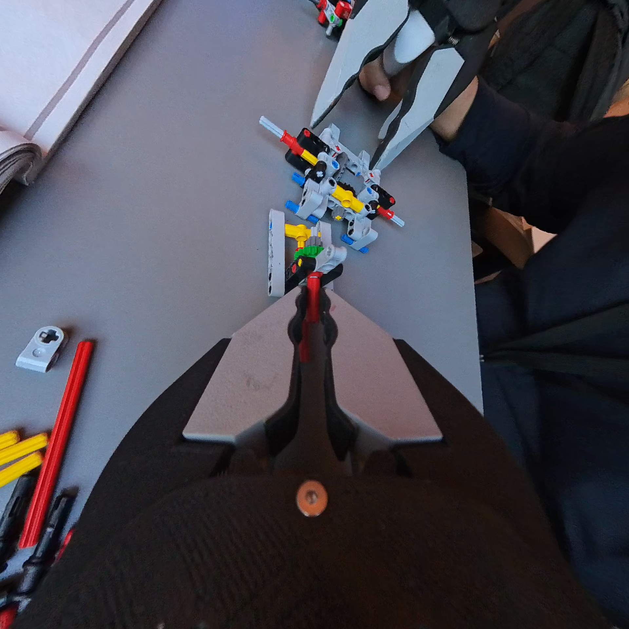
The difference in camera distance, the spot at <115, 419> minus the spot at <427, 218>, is -0.179 meters.
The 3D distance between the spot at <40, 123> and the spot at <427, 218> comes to 0.291 meters.
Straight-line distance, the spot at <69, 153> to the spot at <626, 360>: 0.382 meters.
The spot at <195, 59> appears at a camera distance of 0.169 meters.
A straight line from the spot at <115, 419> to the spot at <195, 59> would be 0.214 meters long.
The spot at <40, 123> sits 0.111 meters from the camera.
